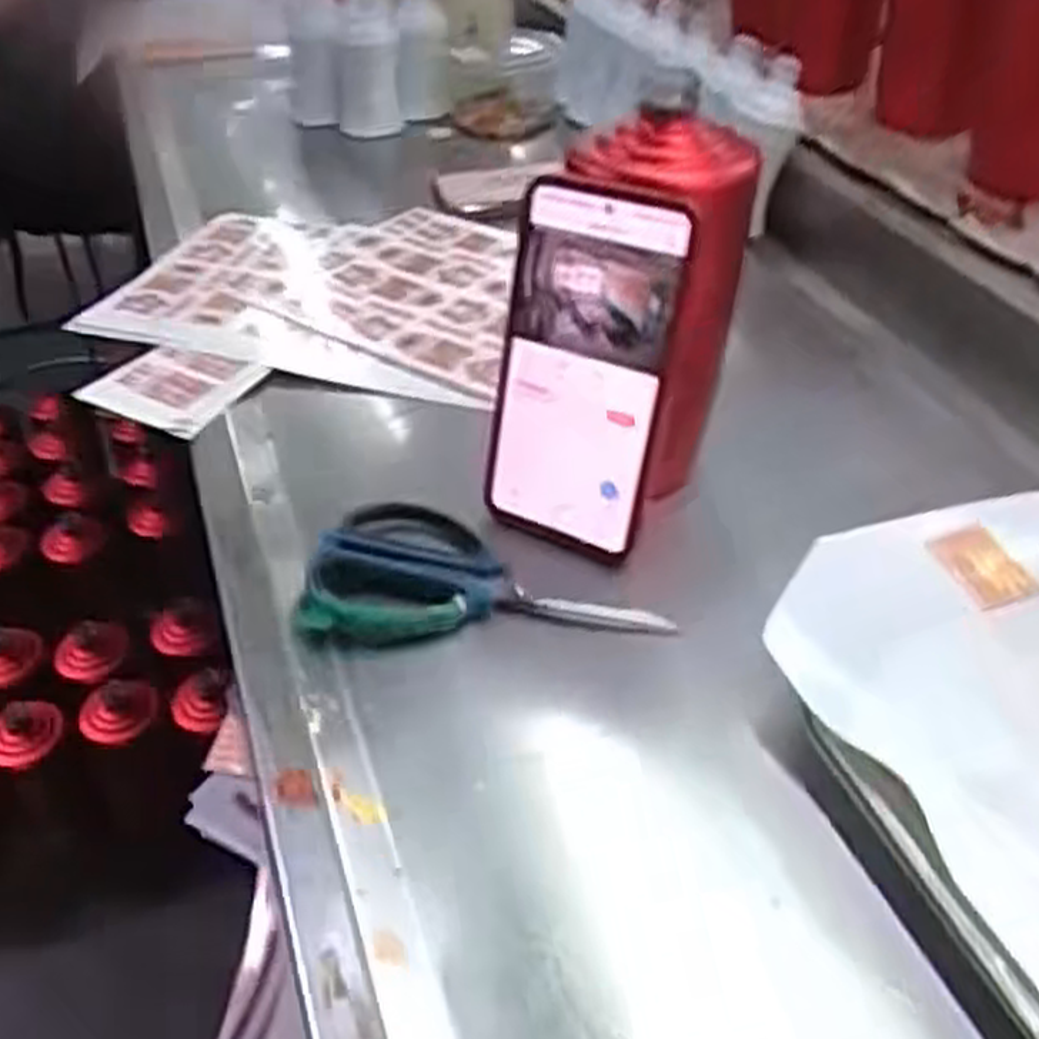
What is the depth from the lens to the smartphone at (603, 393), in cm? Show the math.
Edges: (616, 188), (547, 538)
Actual span across the line of sight ≈ 16.3 cm
Span in pixels = sqrt((616 - 547)^2 + (538 - 188)^2) = 357 px
Focal length ≈ 1090 px
Depth = focal length * actual span / span in pixels = 1090 * 16.3 / 357 = 49.8 cm
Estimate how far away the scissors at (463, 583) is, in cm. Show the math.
Edges: (303, 638), (668, 618)
Actual span across the line of sight ≈ 16.8 cm
Span in pixels = sqrt((668 - 303)^2 + (638 - 618)^2) = 366 px
Depth = focal length * actual span / span in pixels = 1090 * 16.8 / 366 = 50.0 cm
